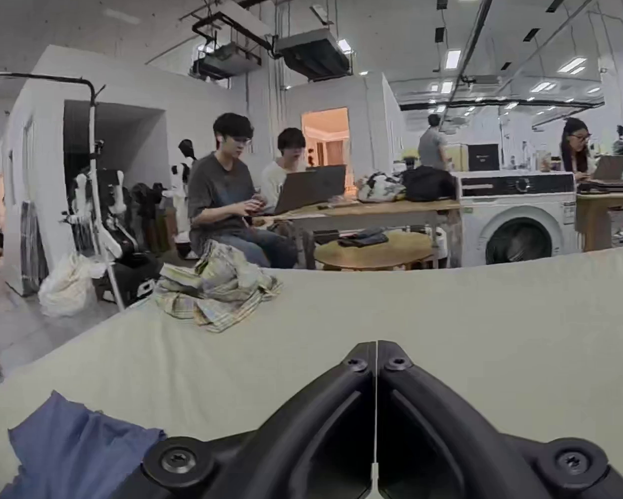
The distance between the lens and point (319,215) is 1.27 metres.
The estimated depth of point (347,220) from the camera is 1.42 metres.
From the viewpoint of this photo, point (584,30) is 2.83 metres away.
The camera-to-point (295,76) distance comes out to 5.95 metres.
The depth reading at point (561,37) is 3.70 metres.
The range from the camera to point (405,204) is 1.25 metres.
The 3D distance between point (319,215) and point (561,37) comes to 8.17 metres.
